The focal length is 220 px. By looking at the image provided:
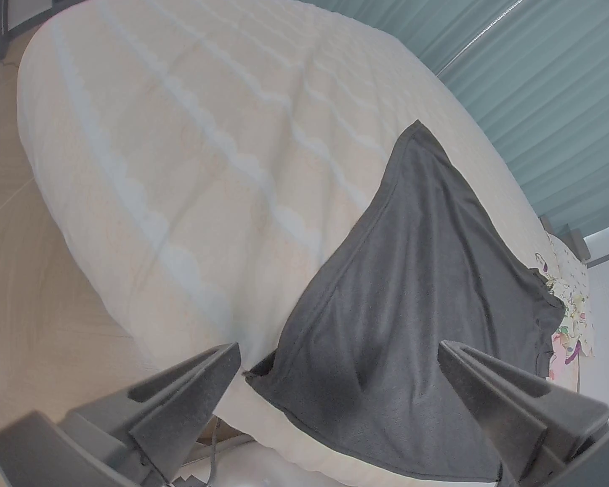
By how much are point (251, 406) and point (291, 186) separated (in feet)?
0.493

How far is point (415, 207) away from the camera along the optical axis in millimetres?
213

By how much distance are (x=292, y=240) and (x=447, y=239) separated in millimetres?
193

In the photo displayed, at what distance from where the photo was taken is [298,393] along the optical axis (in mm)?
112

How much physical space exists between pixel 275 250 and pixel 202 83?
0.566 ft

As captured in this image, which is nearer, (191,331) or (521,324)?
(191,331)

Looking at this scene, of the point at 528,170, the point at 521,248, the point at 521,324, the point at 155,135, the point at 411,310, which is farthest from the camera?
the point at 528,170

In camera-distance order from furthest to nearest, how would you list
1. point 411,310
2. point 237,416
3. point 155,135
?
point 411,310 → point 155,135 → point 237,416

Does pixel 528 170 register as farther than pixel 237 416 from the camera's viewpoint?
Yes

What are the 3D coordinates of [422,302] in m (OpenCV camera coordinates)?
(0.102, 0.053, 0.170)

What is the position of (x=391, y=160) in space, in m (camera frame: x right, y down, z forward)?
(0.101, -0.098, 0.232)

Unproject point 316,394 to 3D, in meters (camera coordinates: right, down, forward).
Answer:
(0.005, 0.090, 0.114)

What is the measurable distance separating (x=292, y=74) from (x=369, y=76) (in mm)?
204

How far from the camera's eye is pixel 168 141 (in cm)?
13.7

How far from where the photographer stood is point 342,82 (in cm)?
27.3

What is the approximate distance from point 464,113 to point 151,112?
117.2 centimetres

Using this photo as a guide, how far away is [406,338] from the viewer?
0.491ft

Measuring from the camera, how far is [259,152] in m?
0.164

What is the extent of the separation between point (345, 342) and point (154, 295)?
11.6 cm

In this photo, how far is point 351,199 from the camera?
0.614 ft

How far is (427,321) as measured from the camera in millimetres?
166

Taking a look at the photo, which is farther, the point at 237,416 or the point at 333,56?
the point at 333,56

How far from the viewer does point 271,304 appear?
0.129 metres
